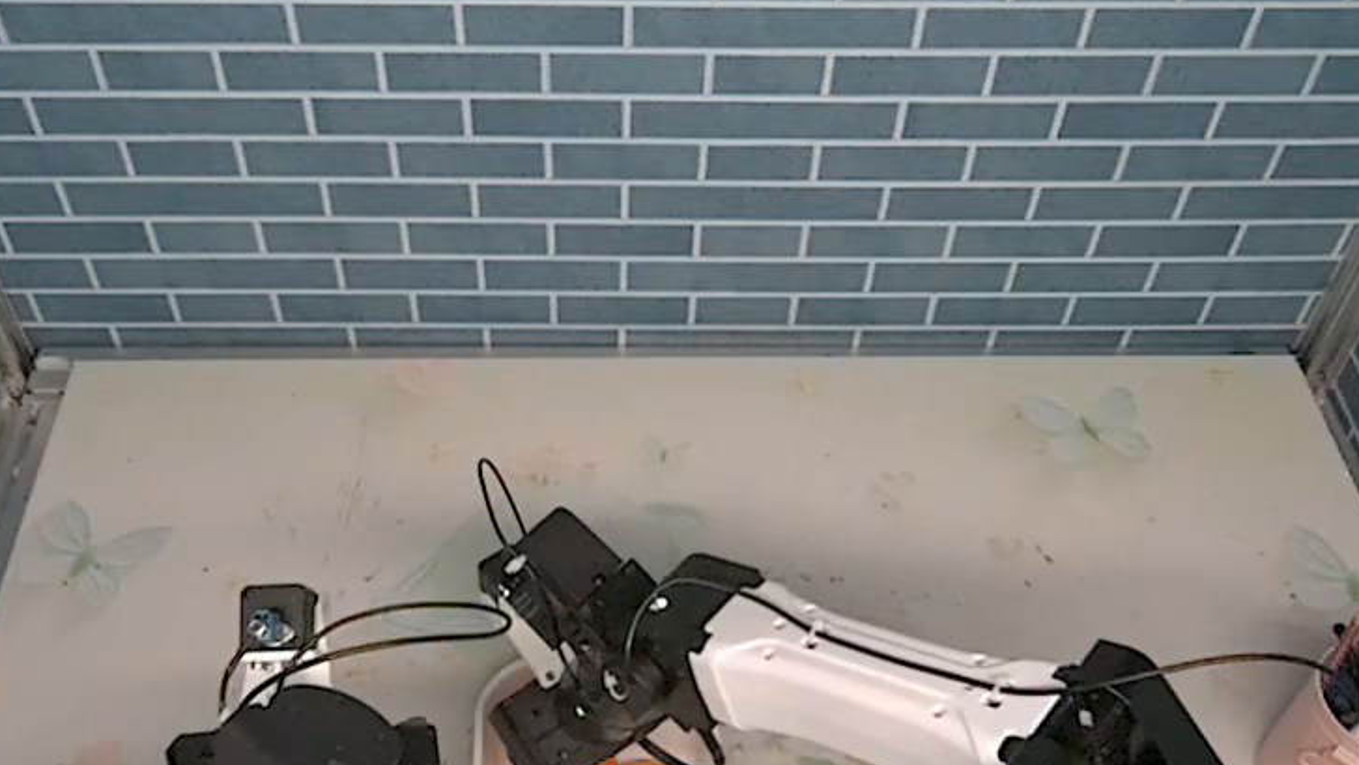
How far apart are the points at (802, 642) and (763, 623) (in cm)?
2.8
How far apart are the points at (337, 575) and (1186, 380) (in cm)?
76.5
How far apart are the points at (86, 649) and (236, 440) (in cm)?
22.4
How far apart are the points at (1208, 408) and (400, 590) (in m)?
0.72
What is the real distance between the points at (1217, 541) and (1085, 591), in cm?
13.0
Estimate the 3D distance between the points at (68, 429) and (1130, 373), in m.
0.95
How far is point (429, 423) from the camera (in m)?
1.20
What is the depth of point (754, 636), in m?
0.66
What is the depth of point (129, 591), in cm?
107.5
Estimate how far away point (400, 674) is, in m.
1.03
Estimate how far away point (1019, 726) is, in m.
0.56
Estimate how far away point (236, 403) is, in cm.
122.0
